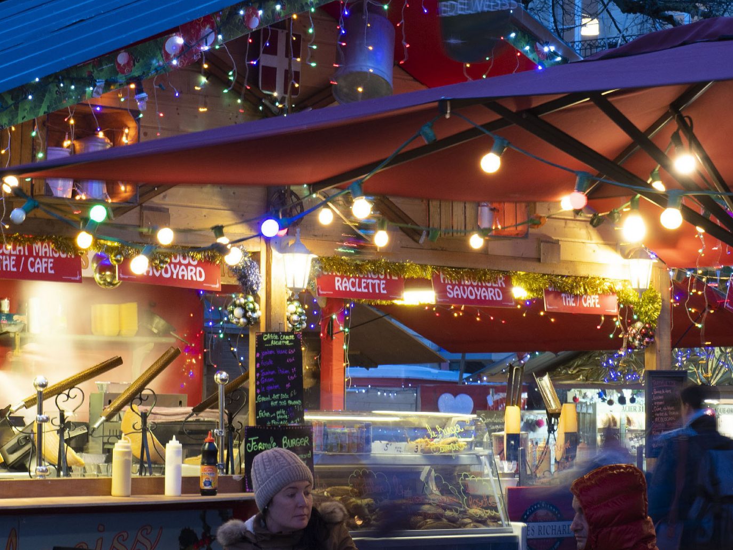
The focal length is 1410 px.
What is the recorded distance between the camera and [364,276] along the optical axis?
10227mm

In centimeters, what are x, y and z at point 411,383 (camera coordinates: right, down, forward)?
(69, 164, 2139)

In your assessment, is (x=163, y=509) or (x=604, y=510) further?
(x=163, y=509)

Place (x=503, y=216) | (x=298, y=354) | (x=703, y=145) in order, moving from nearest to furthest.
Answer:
1. (x=703, y=145)
2. (x=298, y=354)
3. (x=503, y=216)

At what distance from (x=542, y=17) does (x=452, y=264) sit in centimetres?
1204

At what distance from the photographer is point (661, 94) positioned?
6442 millimetres

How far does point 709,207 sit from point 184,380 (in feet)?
21.1

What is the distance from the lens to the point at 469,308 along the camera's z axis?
14.6 m

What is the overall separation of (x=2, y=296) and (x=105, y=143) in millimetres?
2497

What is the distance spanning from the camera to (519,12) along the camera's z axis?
994 cm

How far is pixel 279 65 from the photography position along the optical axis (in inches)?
399

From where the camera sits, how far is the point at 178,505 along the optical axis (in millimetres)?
8415

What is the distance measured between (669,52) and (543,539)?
213 inches

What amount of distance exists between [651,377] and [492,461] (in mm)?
1838

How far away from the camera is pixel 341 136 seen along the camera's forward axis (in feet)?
19.6

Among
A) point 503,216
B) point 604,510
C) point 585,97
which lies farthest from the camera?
point 503,216

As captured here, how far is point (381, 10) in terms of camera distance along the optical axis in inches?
400

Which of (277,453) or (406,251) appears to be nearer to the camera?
(277,453)

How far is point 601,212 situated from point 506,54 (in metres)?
2.18

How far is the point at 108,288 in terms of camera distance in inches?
465

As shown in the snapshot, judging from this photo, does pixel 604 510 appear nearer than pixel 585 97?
Yes

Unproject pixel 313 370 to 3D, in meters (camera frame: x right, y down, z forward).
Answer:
(-0.46, 0.83, 12.24)

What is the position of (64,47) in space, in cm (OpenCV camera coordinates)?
(-175, -132, 824)
